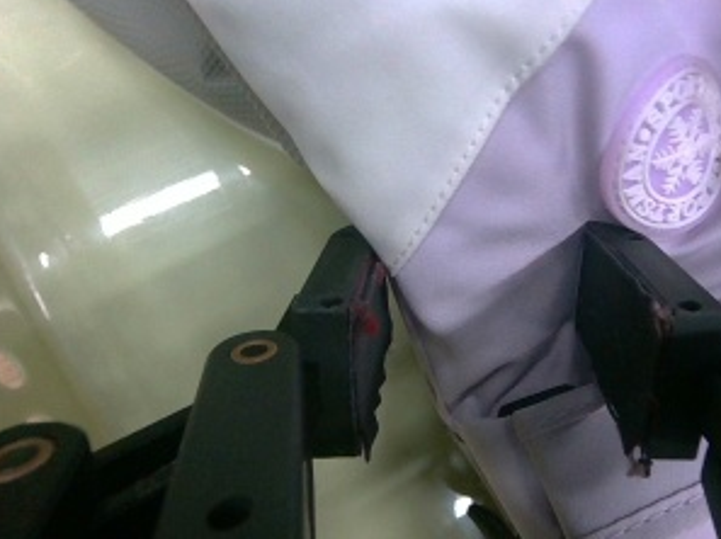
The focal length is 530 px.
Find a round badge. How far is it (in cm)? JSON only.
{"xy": [663, 163], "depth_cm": 8.0}
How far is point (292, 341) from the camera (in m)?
0.068
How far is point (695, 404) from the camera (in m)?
0.068
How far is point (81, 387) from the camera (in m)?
0.121
